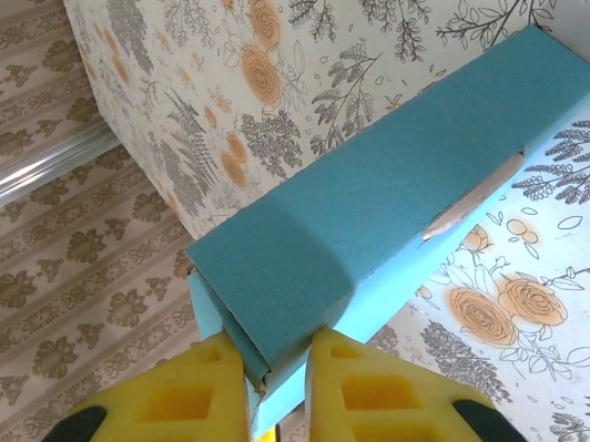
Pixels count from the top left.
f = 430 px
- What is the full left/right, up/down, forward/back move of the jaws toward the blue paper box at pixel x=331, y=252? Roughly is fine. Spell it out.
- right eleven millimetres, then up twenty-three millimetres, then forward six millimetres
